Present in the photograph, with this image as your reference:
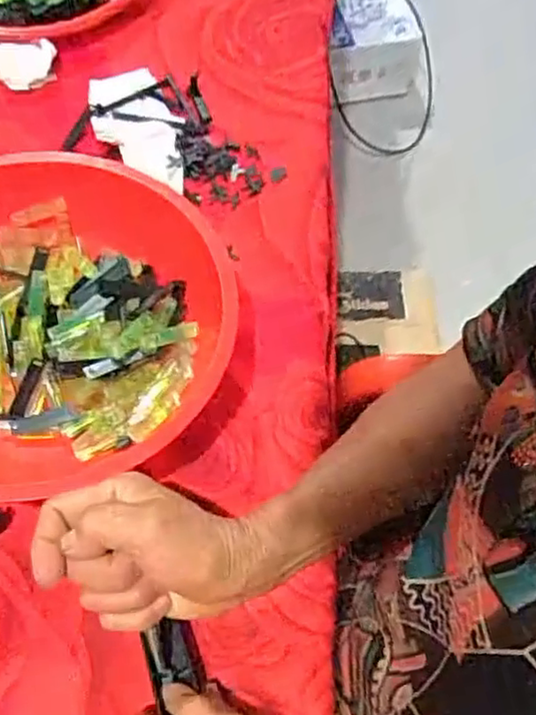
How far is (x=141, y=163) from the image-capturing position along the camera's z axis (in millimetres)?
573

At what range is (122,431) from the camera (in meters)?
0.416

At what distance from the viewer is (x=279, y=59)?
25.96 inches

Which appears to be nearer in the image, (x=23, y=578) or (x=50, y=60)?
(x=23, y=578)

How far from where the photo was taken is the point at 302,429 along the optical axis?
460 mm

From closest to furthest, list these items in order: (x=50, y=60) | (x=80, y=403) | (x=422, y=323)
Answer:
(x=80, y=403) → (x=50, y=60) → (x=422, y=323)

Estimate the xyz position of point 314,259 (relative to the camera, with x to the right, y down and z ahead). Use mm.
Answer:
(34, -72, 547)

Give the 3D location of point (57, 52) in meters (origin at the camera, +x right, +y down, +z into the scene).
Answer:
(-0.190, -0.265, 0.632)

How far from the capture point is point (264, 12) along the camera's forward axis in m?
0.695

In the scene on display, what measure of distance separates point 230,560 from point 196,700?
72mm

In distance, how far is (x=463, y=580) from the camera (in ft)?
0.902

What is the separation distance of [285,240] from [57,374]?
21.8 cm

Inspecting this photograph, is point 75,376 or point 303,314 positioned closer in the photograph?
point 75,376

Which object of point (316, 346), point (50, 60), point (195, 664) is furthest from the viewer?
point (50, 60)

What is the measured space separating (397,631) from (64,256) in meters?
0.336

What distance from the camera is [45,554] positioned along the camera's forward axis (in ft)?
1.024

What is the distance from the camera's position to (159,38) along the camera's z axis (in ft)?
2.195

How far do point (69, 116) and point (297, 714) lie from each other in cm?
54.0

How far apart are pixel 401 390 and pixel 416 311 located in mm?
523

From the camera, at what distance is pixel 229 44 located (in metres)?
0.652

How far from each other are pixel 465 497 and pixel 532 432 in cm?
4.0

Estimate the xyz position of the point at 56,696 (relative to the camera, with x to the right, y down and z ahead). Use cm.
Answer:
(-11.9, 19.1, 33.9)

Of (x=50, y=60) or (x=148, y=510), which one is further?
(x=50, y=60)
